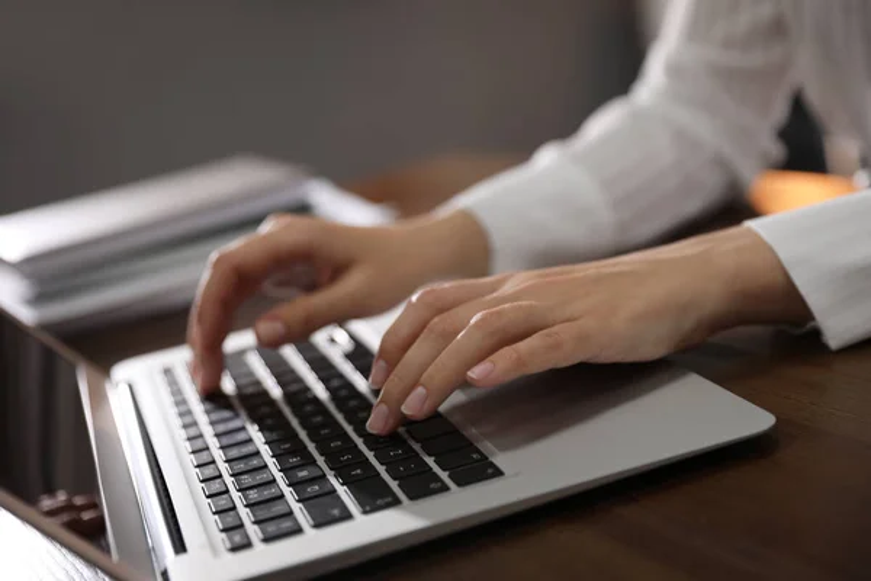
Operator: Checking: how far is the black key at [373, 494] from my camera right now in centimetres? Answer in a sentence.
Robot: Its depth is about 49.8 centimeters.
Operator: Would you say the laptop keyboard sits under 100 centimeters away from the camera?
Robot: yes
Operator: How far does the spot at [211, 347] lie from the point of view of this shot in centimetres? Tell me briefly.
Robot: 63.2 centimeters from the camera.
